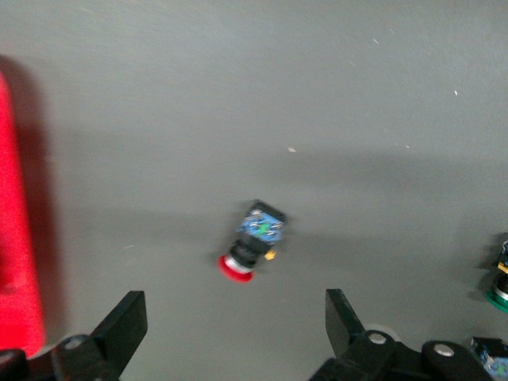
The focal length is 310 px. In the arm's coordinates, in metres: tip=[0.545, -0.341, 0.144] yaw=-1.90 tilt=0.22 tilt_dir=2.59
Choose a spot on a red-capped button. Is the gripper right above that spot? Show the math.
Red-capped button: at (252, 238)
Where the gripper would land: (251, 219)
Offset right in the image ≈ 0.001 m
Offset up in the image ≈ -0.018 m
Image right, in the arm's axes = (cos(yaw), sin(yaw)) = (cos(-1.90), sin(-1.90)) = (-0.323, -0.946)
Image up, in the arm's axes = (-sin(yaw), cos(yaw)) = (0.946, -0.323)
Move = offset right * image right + offset up * image up = 0.001 * (-0.323, -0.946) + (-0.018) * (0.946, -0.323) = (-0.017, 0.005) m
Target = tip + move = (0.545, -0.341) + (-0.017, 0.005) = (0.528, -0.336) m
Length of the move = sqrt((-0.017)^2 + 0.005^2) = 0.018 m
Lined up (within 0.02 m)? 0.018 < 0.02, so yes
